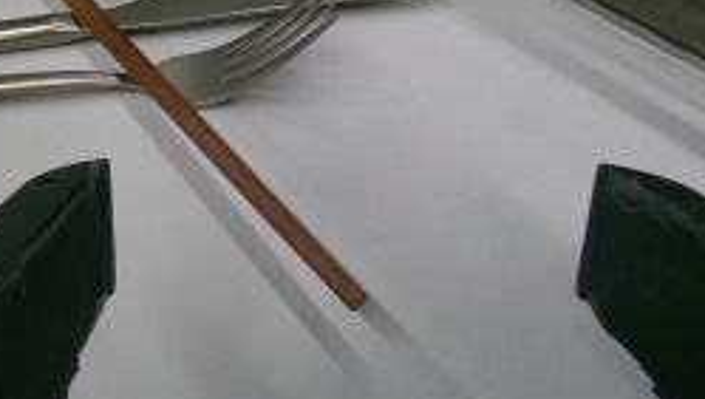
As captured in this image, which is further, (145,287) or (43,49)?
(43,49)

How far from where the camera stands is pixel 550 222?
0.16 meters

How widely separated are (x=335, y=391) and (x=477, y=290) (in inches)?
1.56

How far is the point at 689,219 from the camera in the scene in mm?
80

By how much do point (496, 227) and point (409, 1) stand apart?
0.292ft

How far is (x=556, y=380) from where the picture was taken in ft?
0.44

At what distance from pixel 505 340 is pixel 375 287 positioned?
3.0cm

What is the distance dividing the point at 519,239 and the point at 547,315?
2.0cm

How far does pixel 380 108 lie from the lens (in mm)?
177

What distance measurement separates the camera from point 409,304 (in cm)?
14.3

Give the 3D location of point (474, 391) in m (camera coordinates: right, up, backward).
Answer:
(0.024, -0.039, -0.133)

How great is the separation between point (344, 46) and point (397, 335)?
0.309 ft

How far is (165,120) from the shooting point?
0.17m

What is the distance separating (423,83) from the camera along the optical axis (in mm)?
183

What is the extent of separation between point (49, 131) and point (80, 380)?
7.6cm

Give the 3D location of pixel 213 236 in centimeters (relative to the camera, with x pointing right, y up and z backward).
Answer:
(-3.5, -0.9, -15.1)

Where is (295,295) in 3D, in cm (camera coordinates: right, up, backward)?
(-1.3, -2.2, -14.3)

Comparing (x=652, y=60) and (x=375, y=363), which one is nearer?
(x=375, y=363)

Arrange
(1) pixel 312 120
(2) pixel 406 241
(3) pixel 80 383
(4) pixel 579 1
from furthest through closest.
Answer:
(4) pixel 579 1 > (1) pixel 312 120 > (2) pixel 406 241 > (3) pixel 80 383

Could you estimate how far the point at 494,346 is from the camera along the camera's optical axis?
0.14 meters

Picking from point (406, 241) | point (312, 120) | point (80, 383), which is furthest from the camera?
point (312, 120)

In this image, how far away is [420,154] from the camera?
16.8cm

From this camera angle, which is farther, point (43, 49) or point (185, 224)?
point (43, 49)
